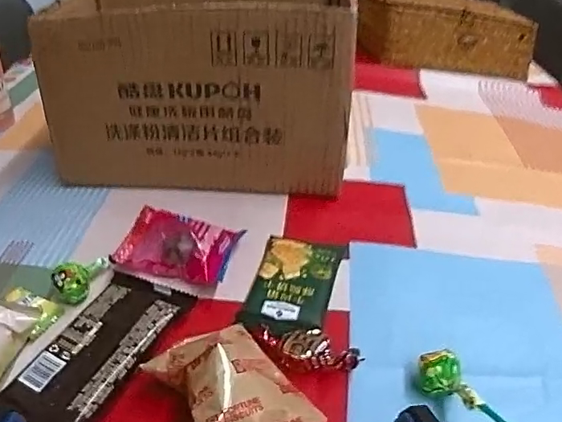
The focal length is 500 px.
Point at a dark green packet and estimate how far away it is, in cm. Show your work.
Pixel: (291, 285)
Edges: (256, 274), (329, 298)
Apparent size = √((329 - 256)² + (298 - 274)²) = 77 px
Physical size ≈ 4.6 cm
Depth = focal length × physical size / apparent size = 500 × 4.6 / 77 = 29.9 cm
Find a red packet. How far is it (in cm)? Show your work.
Pixel: (175, 245)
Edges: (125, 236), (229, 264)
Apparent size = √((229 - 125)² + (264 - 236)²) = 108 px
Physical size ≈ 7.0 cm
Depth = focal length × physical size / apparent size = 500 × 7.0 / 108 = 32.4 cm
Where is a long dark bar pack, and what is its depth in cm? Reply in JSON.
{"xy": [99, 358], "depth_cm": 25.3}
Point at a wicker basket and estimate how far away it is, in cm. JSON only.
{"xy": [444, 32], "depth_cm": 56.8}
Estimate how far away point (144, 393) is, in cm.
25.2
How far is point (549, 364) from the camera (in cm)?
24.2
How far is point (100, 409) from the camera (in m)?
0.237
